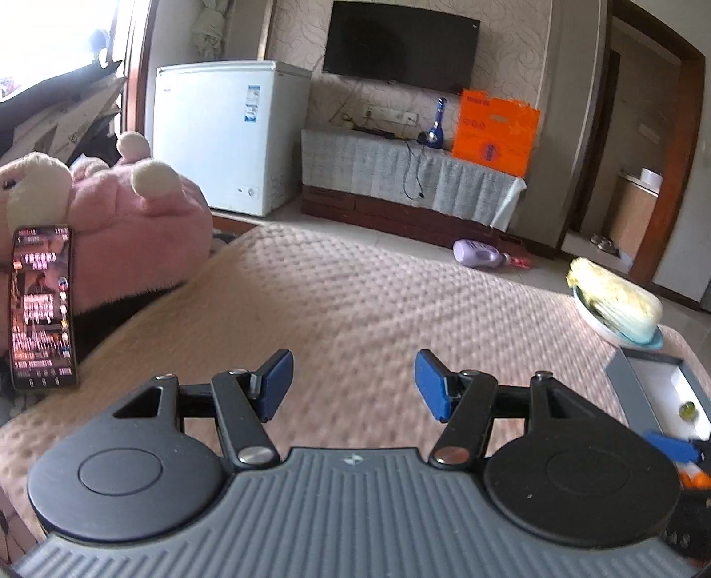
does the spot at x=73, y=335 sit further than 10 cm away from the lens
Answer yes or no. yes
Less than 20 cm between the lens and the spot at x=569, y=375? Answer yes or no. no
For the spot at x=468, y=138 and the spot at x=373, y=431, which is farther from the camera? the spot at x=468, y=138
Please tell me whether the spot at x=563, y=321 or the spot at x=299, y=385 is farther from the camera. the spot at x=563, y=321
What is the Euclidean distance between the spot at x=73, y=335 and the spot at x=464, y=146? 173.7 cm
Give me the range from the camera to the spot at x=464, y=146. 156.1 cm
